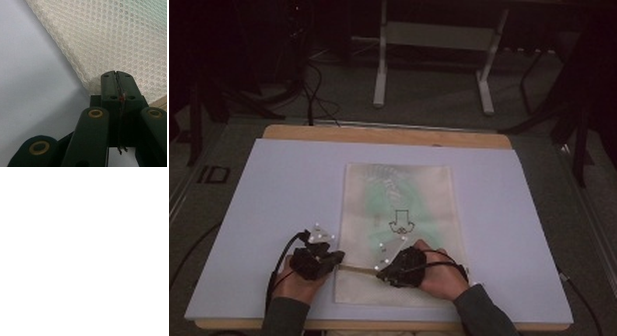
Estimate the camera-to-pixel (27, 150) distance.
Pixel (27, 150) sits about 5.8 centimeters away.
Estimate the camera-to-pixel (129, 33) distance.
Pixel (129, 33) sits about 12.8 centimeters away.
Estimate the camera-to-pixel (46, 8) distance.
Pixel (46, 8) sits about 12.7 centimeters away.
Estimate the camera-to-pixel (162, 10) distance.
Pixel (162, 10) sits about 13.9 centimeters away.
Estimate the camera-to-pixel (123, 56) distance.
Pixel (123, 56) sits about 12.3 centimeters away.
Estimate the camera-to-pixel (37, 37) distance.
Pixel (37, 37) sits about 12.4 centimeters away.
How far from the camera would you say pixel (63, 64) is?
Roughly 11.9 centimeters from the viewpoint.
